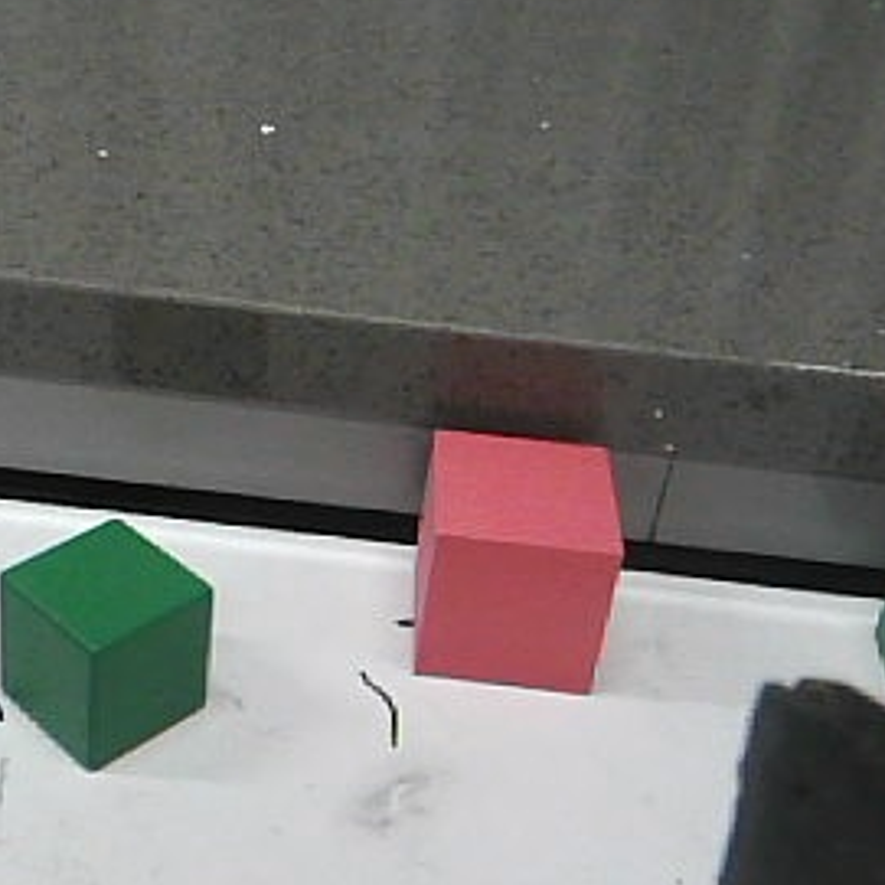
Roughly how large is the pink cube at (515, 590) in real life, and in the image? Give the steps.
Physical span ≈ 8.0 cm
Edges: (505, 680), (533, 443)
Apparent span = sqrt((533 - 505)^2 + (680 - 443)^2) = 239 px
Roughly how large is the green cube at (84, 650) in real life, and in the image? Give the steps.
Physical span ≈ 7.2 cm
Edges: (12, 693), (203, 581)
Apparent span = sqrt((203 - 12)^2 + (693 - 581)^2) = 221 px
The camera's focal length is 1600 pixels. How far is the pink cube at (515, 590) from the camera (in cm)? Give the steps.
Distance = focal length * physical span / apparent span = 1600 * 8.0 / 239 = 53.6 cm
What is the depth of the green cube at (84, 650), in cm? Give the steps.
Distance = focal length * physical span / apparent span = 1600 * 7.2 / 221 = 52.1 cm
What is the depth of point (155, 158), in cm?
64.4
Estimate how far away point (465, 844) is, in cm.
47.8
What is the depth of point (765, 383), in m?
0.54
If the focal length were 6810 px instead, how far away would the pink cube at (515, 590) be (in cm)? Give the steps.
Distance = focal length * physical span / apparent span = 6810 * 8.0 / 239 = 227.9 cm
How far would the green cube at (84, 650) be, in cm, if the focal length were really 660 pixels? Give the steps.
Distance = focal length * physical span / apparent span = 660 * 7.2 / 221 = 21.5 cm
